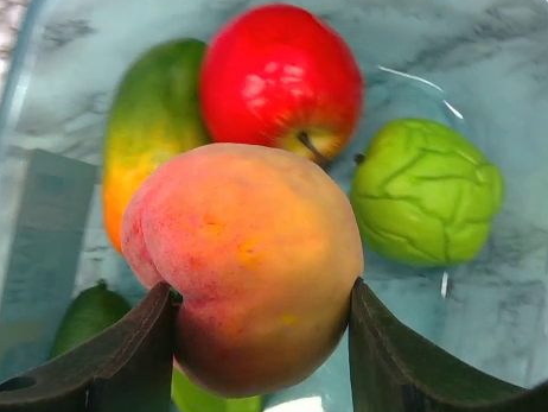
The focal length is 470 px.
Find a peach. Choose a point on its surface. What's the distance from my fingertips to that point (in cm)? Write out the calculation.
Where the fingertips would meet: at (267, 296), depth ≈ 14.9 cm
Peach: at (242, 226), depth ≈ 11.8 cm
Forward = object depth − fingertip depth = 11.8 − 14.9 = -3.1 cm
Right of the fingertips ≈ -0.5 cm
Down from the fingertips ≈ -2.2 cm
Distance = √(forward² + right² + down²) = √((-3.1)² + (-0.5)² + (-2.2)²) = 3.8 cm
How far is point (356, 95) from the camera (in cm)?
21.0
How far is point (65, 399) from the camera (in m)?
0.07
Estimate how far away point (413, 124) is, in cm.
19.9
